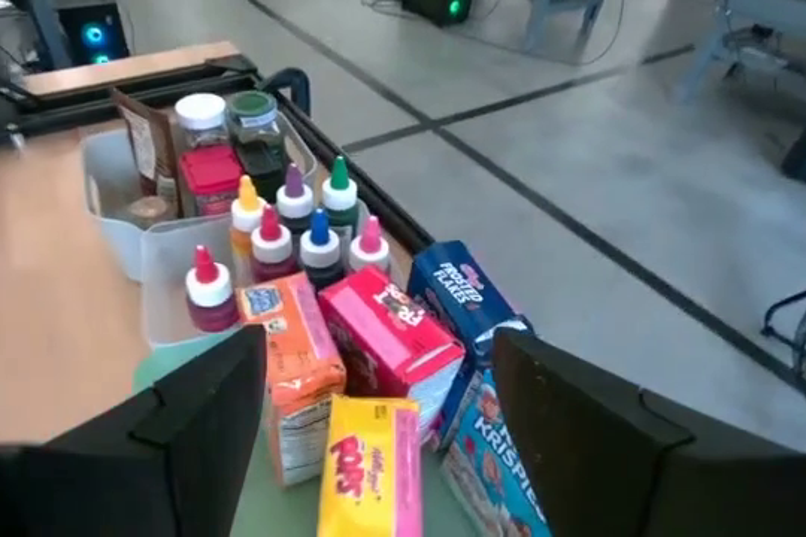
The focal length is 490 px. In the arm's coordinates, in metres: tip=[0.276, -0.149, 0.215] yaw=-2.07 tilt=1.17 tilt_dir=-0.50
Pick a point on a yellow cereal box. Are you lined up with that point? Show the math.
Yellow cereal box: at (372, 498)
Going straight down, the gripper lands at: (361, 521)
Error right in the image ≈ 0.005 m
Error up in the image ≈ 0.008 m
Image right, in the arm's axes = (cos(yaw), sin(yaw)) = (cos(-2.07), sin(-2.07)) = (-0.479, -0.878)
Image up, in the arm's axes = (-sin(yaw), cos(yaw)) = (0.878, -0.479)
Move = error right × image right + error up × image up = 0.005 × (-0.479, -0.878) + 0.008 × (0.878, -0.479) = (0.005, -0.008) m
Goal = tip + move = (0.276, -0.149) + (0.005, -0.008) = (0.281, -0.157) m
Distance to move = √(0.005² + (-0.008)²) = 0.009 m
Lined up (within 0.02 m)? 0.009 < 0.02, so yes
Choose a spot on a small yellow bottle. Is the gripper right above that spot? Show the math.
Small yellow bottle: at (248, 203)
Going straight down, the gripper lands at: (361, 521)
Error right in the image ≈ -0.076 m
Error up in the image ≈ 0.221 m
Image right, in the arm's axes = (cos(yaw), sin(yaw)) = (cos(-2.07), sin(-2.07)) = (-0.479, -0.878)
Image up, in the arm's axes = (-sin(yaw), cos(yaw)) = (0.878, -0.479)
Move = error right × image right + error up × image up = -0.076 × (-0.479, -0.878) + 0.221 × (0.878, -0.479) = (0.230, -0.039) m
Goal = tip + move = (0.276, -0.149) + (0.230, -0.039) = (0.506, -0.188) m
Distance to move = √(0.230² + (-0.039)²) = 0.233 m
Lined up (within 0.02 m)? 0.233 ≥ 0.02, so no
